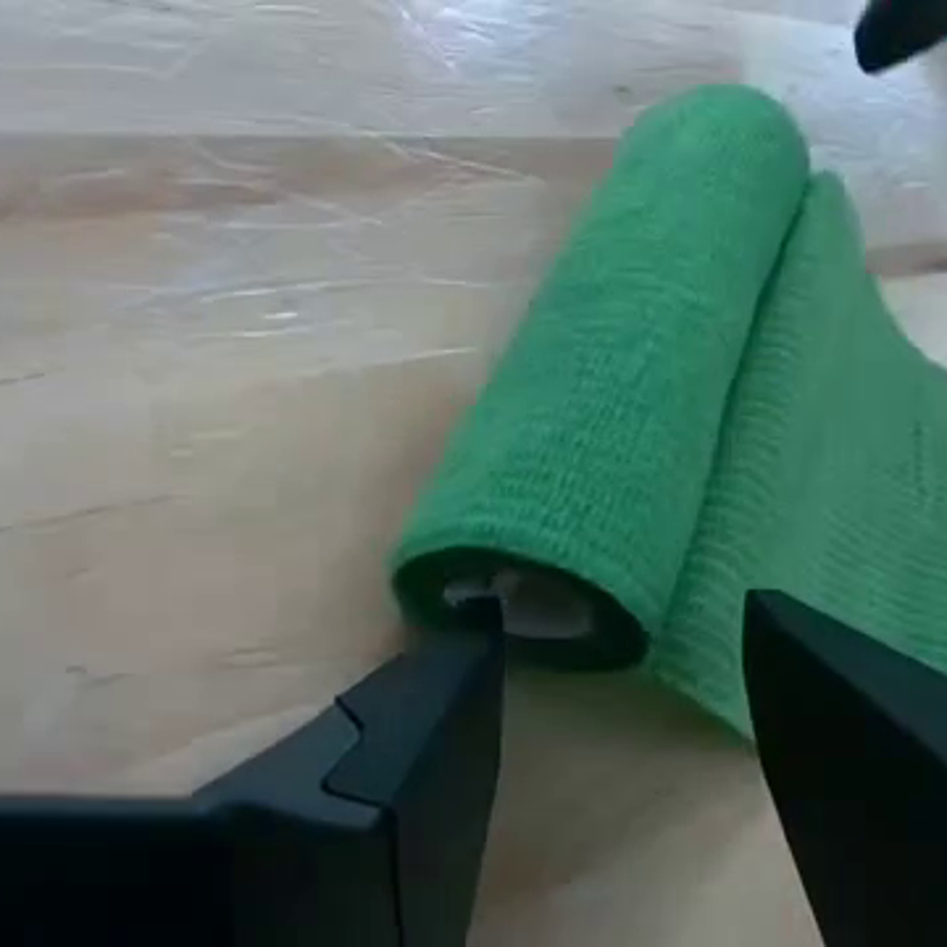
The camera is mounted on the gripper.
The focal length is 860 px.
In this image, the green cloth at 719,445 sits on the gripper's right.
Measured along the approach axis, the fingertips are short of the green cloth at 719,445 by 3.1 centimetres.
